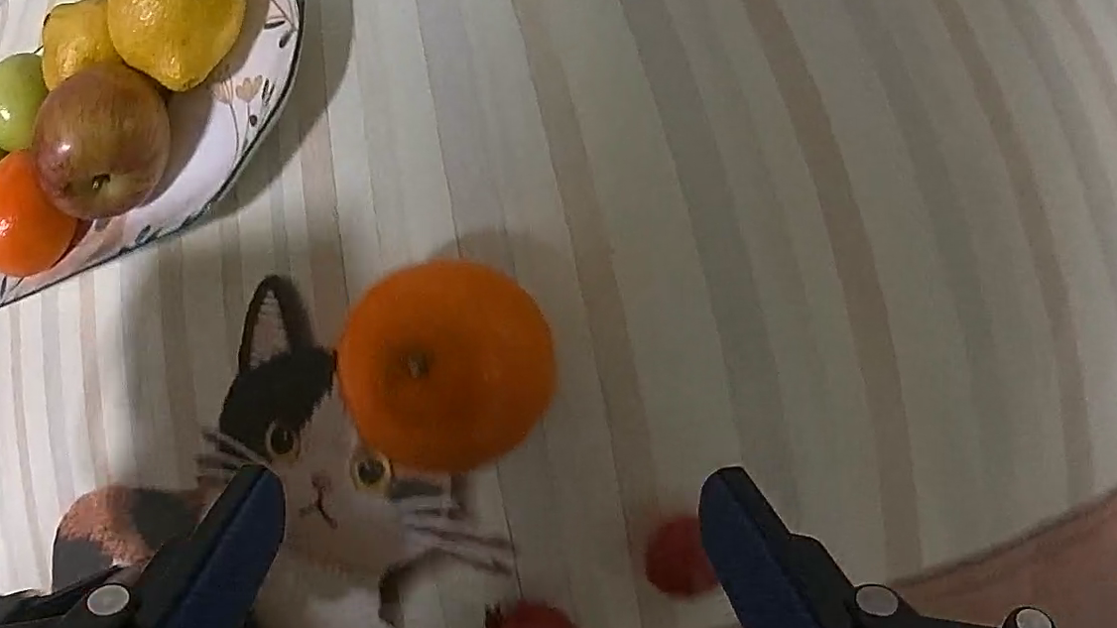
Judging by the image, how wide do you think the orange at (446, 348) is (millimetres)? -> 62 mm
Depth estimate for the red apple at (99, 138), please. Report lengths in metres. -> 0.194 m
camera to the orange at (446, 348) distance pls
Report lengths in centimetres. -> 15.8 cm
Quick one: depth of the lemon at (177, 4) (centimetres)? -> 19.5 cm
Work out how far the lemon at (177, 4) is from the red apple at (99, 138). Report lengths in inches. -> 2.4 in
